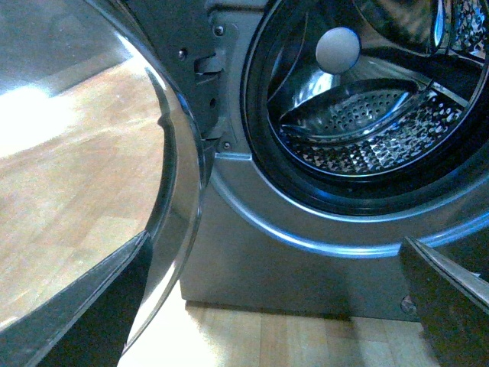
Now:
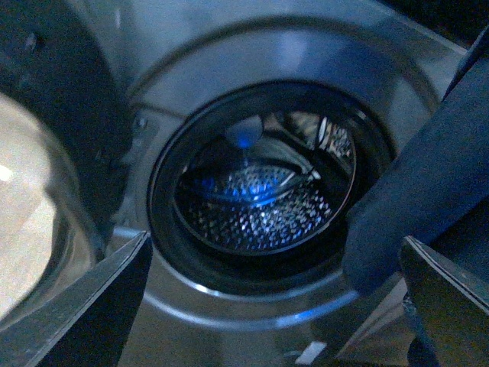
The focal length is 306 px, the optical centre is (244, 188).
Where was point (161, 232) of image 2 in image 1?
[263, 151]
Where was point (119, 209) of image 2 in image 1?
[216, 125]
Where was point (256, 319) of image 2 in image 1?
[382, 244]
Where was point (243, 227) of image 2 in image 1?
[354, 162]
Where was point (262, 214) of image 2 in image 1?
[375, 146]
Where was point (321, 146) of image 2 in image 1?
[439, 50]
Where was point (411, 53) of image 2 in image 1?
out of view
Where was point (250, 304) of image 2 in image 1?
[372, 226]
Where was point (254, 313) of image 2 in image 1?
[378, 236]
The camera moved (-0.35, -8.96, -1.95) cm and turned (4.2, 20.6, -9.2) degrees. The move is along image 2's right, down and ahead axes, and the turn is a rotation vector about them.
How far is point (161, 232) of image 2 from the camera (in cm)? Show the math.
Match in image 1: (263, 151)
Lens distortion: small
Without the rotation = (263, 151) rotated by (-4.2, -20.6, 9.2) degrees = (155, 167)
Shift in y = 167 - 232 = -65 px
Pixels from centre = 167 - 188 = -21 px
Depth = (focal length * move down - pixels from centre * move ahead) / shift = (306 * (-8.96) - (-21) * (-1.95)) / (-65) = (-2741.76 - 40.95) / (-65) = -2782.71 / (-65) = 42.8 cm
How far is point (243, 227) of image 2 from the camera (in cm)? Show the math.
Match in image 1: (354, 162)
Lens distortion: small
Without the rotation = (354, 162) rotated by (-4.2, -20.6, 9.2) degrees = (241, 194)
Shift in y = 194 - 227 = -33 px
Pixels from centre = 194 - 188 = 6 px
Depth = (focal length * move down - pixels from centre * move ahead) / shift = (306 * (-8.96) - 6 * (-1.95)) / (-33) = (-2741.76 - (-11.7)) / (-33) = -2730.06 / (-33) = 82.7 cm
